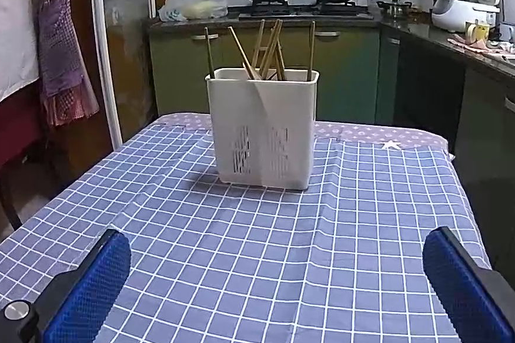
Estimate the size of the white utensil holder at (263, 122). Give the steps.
Real span ≈ 13.9 cm
Opposite edges: (212, 128), (313, 129)
Span in the image = √((313 − 212)² + (129 − 128)²) = 101 px
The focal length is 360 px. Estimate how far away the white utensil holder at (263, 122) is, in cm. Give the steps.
Distance = focal length × real span ÷ span in the image = 360 × 13.9 ÷ 101 = 49.5 cm
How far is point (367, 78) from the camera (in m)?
2.009
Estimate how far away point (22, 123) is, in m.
1.317
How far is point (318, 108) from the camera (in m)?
2.083
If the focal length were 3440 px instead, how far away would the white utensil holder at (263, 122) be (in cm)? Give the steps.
Distance = focal length × real span ÷ span in the image = 3440 × 13.9 ÷ 101 = 473.4 cm
